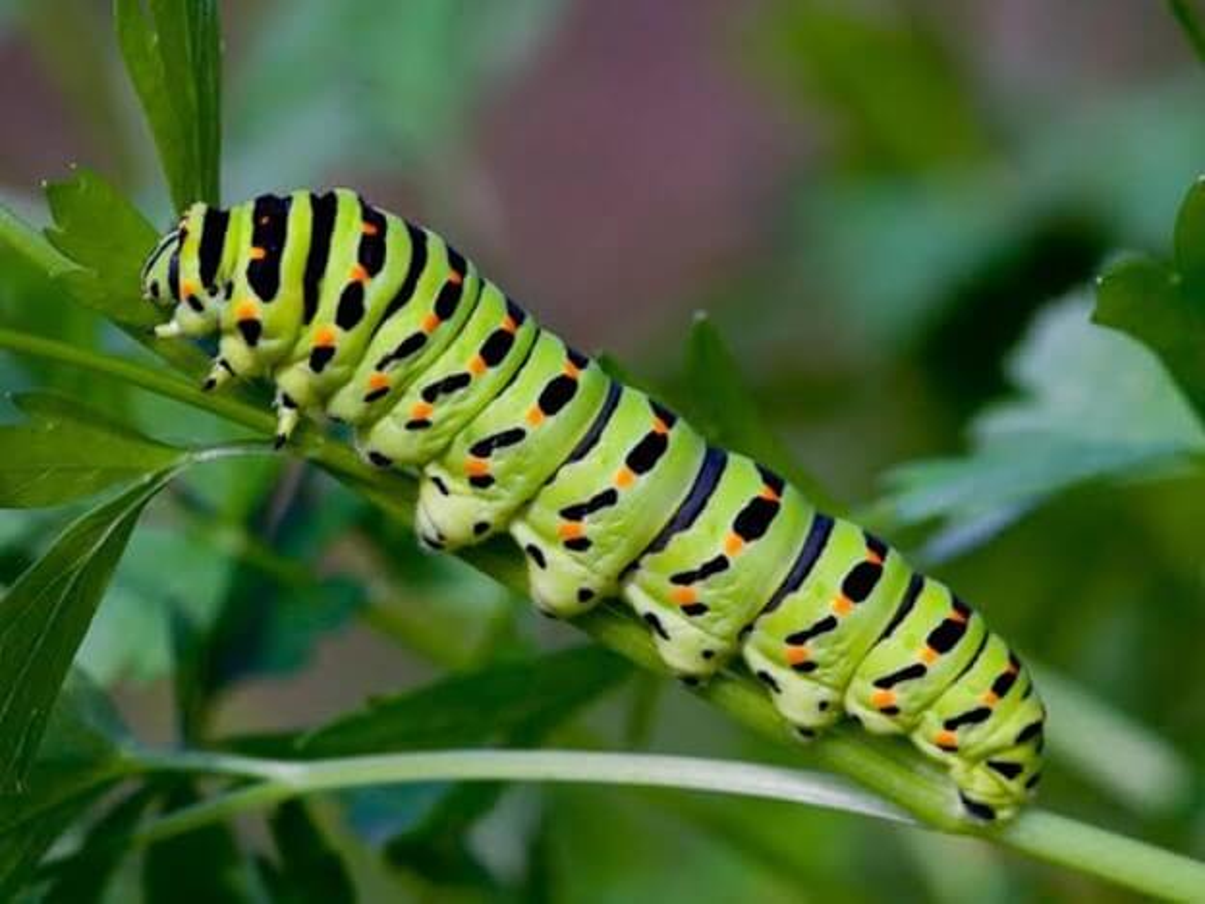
the green leaf at pixel (474, 706) camera range:
143 mm
length (the thin stem at pixel (512, 773)):
30 mm
the thin stem at pixel (512, 773) z distance from camera:
133 mm
